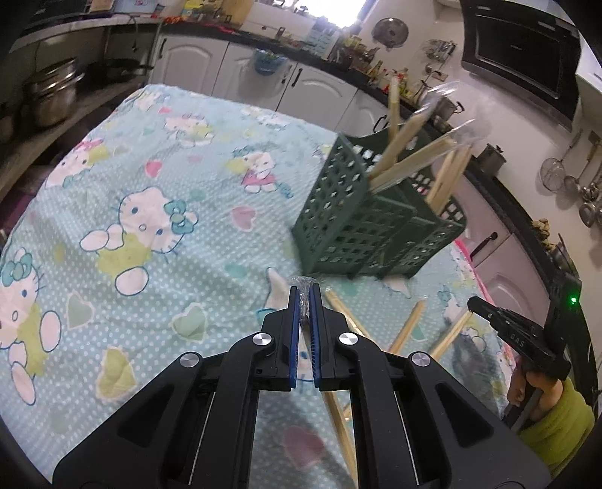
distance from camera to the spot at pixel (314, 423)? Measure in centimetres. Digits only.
13.1
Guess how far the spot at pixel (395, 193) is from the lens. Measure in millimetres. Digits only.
203
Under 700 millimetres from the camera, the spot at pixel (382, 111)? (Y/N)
N
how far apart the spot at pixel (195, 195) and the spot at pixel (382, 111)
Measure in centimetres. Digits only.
108.9
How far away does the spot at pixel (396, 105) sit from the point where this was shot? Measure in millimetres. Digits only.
173
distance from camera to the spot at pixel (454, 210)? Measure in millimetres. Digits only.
242
